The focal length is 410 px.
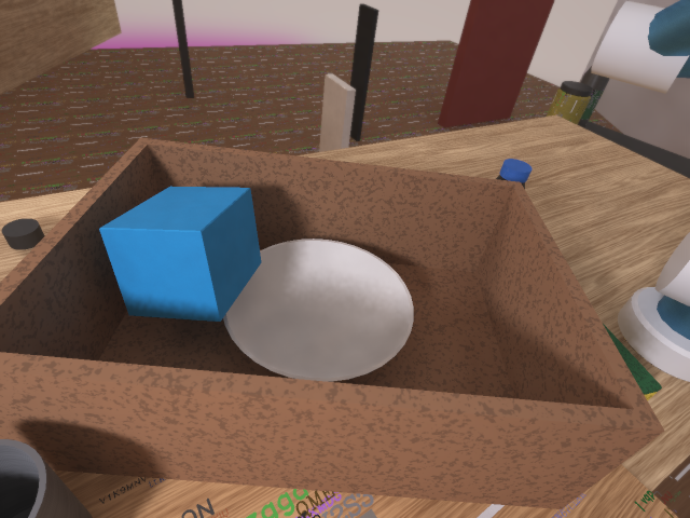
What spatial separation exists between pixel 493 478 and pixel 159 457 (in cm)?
21.5

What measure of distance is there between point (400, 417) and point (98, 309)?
0.858 feet

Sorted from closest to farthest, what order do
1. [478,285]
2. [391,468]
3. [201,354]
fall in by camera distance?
[391,468], [201,354], [478,285]

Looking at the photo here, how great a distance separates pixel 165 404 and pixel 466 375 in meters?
0.259

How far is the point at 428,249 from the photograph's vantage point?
460 mm

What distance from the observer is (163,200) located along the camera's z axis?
33.4cm

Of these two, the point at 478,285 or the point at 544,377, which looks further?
the point at 478,285

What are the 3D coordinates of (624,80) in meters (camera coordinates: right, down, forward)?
(0.346, -0.221, 0.502)

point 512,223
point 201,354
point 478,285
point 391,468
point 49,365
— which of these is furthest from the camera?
point 478,285

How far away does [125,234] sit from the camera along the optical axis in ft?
0.933

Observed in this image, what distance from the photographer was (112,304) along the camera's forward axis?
0.353 meters

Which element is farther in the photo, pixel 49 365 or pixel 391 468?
pixel 391 468

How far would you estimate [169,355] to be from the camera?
0.350 metres

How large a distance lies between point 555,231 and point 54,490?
599mm

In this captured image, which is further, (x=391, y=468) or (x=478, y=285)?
(x=478, y=285)

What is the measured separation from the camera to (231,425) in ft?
0.747

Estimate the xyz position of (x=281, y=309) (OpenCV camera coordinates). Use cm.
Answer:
(-6.2, 4.9, 39.9)

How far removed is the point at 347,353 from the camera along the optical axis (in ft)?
1.206

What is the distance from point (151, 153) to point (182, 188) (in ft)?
0.220

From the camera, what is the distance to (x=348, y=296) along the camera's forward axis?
421 mm

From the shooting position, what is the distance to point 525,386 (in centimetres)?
34.0

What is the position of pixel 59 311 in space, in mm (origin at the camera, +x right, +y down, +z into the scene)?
(-198, 36, 282)

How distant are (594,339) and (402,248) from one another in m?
0.229
